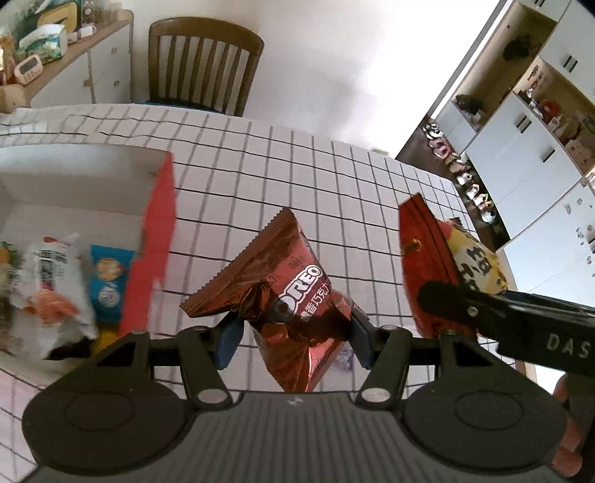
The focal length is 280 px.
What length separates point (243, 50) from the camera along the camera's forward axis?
2.381 ft

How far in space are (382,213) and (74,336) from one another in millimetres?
417

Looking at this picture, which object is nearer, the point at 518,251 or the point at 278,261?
the point at 278,261

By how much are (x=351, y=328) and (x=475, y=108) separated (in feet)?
9.454

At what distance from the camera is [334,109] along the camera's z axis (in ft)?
3.414

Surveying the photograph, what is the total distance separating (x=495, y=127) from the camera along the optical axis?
1.677 meters

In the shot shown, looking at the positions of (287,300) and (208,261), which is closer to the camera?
(287,300)

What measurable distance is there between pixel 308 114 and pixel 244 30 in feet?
1.524

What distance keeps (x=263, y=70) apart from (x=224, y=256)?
886mm

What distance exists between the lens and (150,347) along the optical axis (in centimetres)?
8.1

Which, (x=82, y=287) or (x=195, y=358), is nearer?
(x=195, y=358)

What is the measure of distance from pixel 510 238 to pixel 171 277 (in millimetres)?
2173

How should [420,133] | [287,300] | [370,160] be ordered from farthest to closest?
[420,133]
[370,160]
[287,300]

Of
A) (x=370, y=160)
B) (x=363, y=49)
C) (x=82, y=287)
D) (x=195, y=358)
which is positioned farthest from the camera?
(x=363, y=49)

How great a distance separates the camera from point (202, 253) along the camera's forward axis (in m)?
0.295

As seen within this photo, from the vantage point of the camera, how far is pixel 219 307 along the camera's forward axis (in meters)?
0.109

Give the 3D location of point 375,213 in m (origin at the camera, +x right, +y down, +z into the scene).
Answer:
(0.123, -0.052, 0.408)

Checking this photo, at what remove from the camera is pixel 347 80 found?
0.924 meters

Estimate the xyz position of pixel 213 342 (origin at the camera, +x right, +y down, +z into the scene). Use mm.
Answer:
(-28, 33, 91)

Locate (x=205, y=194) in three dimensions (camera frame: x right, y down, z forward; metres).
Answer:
(-0.112, -0.068, 0.335)

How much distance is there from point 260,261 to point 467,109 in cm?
284.2

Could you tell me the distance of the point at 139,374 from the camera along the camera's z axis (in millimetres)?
62

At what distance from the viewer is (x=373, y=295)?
333mm
